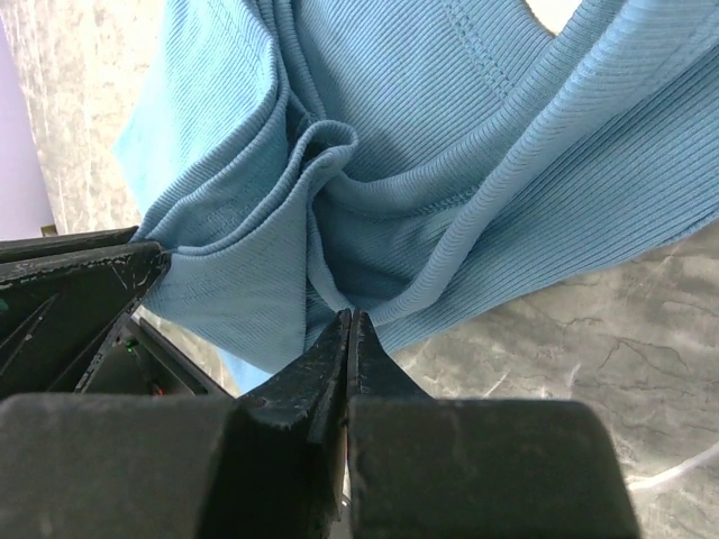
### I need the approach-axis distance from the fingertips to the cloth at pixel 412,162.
around 4.4 centimeters

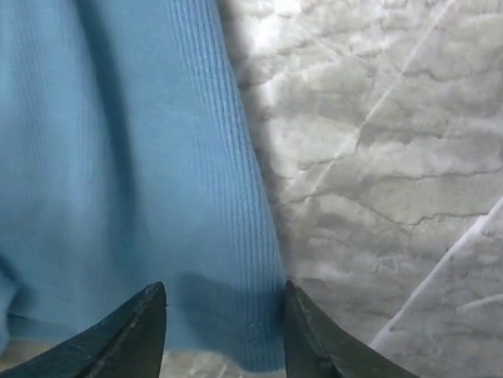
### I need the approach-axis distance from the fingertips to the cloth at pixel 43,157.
around 3.9 centimeters

